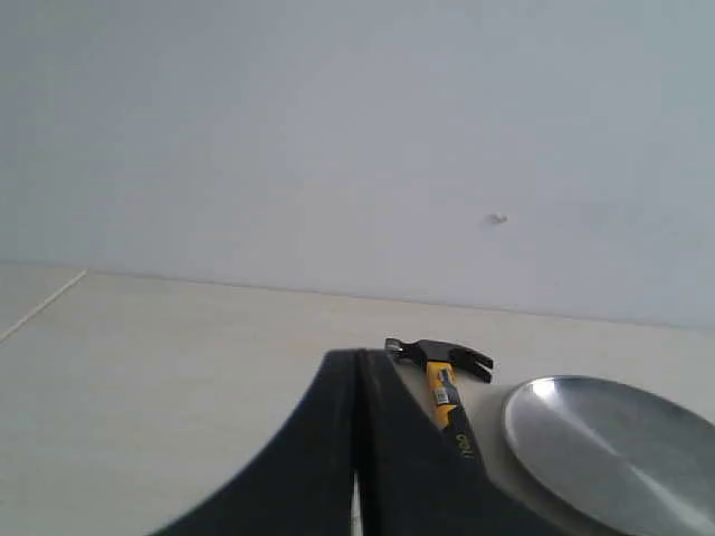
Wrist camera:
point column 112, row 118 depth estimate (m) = 0.642
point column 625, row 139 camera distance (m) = 0.615
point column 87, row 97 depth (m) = 0.635
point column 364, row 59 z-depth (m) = 0.599
